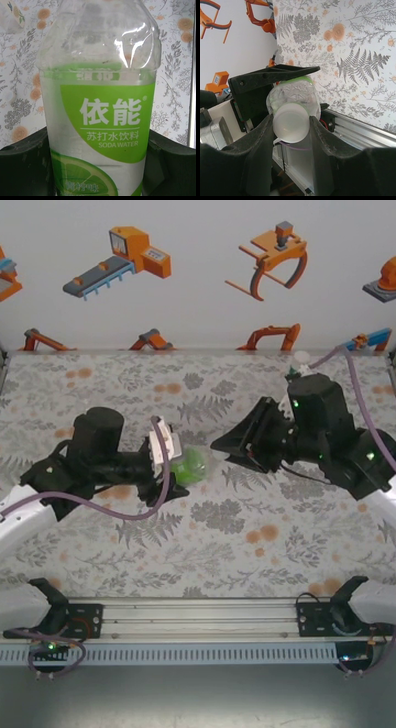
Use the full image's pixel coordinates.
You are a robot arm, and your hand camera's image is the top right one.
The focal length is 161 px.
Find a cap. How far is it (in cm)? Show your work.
Position in the image: (291, 122)
Opposite edges: (291, 102), (291, 143)
Size in the image = 143 - 102 = 41 px
True size ~ 3.7 cm
Distance from the camera = focal length * true size / size in the image = 161 * 3.7 / 41 = 14.5 cm
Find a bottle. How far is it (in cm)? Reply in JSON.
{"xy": [294, 93], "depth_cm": 18.5}
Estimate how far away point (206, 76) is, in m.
0.676
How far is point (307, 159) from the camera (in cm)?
80.8
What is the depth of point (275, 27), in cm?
80.8
